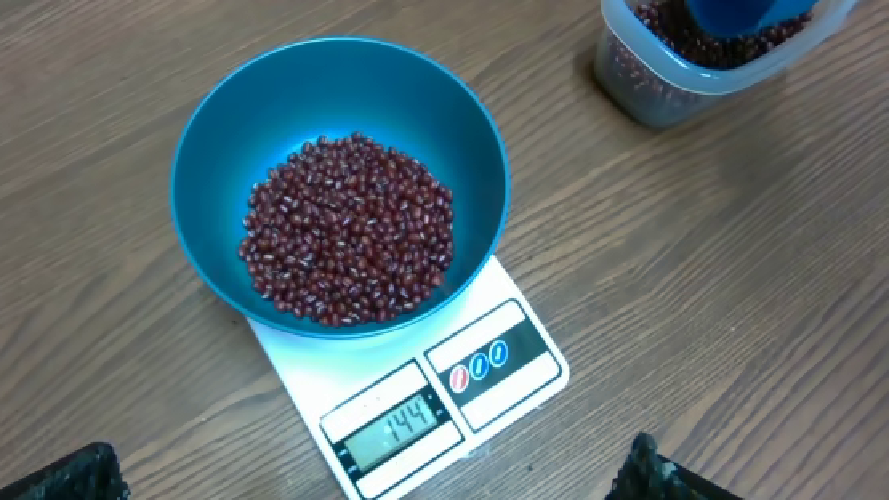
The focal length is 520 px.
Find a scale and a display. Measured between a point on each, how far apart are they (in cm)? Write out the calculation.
Scale: pixel (406, 395), depth ≈ 30.8 cm
Display: pixel (393, 431), depth ≈ 30.4 cm
Gap across the image ≈ 2.2 cm
Depth gap = 30.8 − 30.4 = 0.4 cm
Straight-line distance = √(gap across the image² + depth gap²) = √(2.2² + 0.4²) = 2.2 cm
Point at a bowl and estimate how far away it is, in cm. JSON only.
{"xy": [332, 87], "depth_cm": 30.9}
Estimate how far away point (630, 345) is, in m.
0.339
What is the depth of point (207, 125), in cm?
27.7
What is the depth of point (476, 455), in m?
0.315
